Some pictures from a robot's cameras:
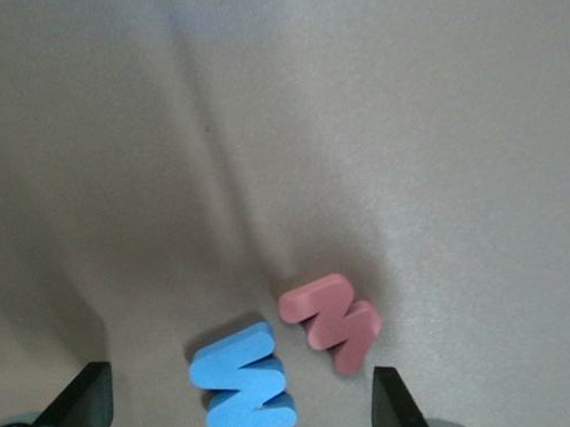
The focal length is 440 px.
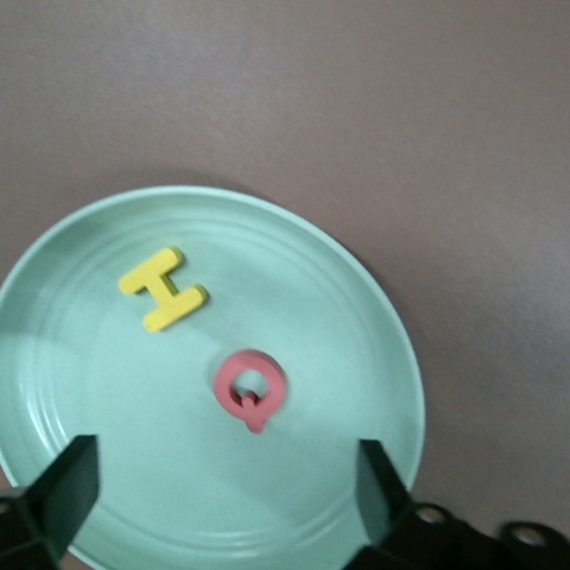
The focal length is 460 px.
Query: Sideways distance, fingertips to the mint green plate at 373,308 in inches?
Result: right 2.3
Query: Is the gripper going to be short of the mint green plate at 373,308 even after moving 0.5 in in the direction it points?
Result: yes
